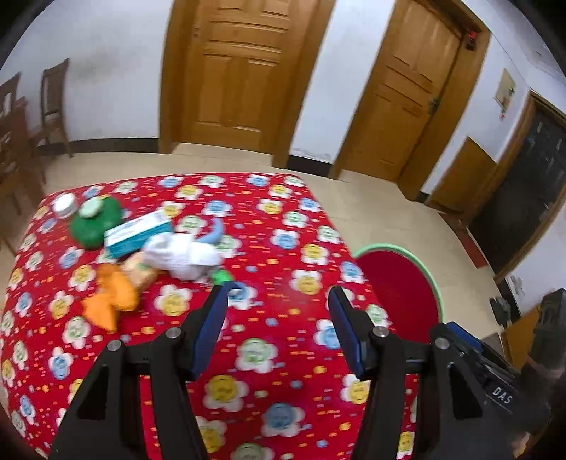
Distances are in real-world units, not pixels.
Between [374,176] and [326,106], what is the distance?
3.258 ft

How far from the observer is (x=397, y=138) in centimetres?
164.3

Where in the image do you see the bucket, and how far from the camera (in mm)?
(400, 283), 429 mm

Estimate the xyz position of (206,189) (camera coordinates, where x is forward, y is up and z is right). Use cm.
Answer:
(34.6, 7.5, -12.5)

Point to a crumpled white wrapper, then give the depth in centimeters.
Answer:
(184, 257), 20.0 centimeters

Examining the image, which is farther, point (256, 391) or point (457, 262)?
point (457, 262)

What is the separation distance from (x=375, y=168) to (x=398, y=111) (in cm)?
61.6

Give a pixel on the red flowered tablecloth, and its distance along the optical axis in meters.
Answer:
(276, 339), 0.208 meters

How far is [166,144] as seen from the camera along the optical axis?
1362 mm

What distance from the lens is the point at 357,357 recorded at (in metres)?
0.07

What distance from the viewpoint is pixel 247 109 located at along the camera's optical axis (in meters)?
1.42

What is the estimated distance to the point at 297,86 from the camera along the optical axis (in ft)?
3.75

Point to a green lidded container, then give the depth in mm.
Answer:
(93, 224), 215 mm

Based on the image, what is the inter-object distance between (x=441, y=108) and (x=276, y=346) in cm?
221.4

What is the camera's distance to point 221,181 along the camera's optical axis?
37.1 centimetres

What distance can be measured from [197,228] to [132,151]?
1.64 m

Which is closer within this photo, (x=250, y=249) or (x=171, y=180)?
(x=250, y=249)

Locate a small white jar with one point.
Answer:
(64, 205)

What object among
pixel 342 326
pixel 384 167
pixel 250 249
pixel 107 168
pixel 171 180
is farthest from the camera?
pixel 384 167

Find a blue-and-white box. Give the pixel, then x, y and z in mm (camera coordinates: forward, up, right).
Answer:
[136,233], at (214, 0, -169)

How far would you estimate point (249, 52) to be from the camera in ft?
3.61

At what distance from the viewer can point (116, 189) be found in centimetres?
29.6

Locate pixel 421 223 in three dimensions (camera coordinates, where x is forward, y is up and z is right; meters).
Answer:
(1.616, 0.089, 1.231)
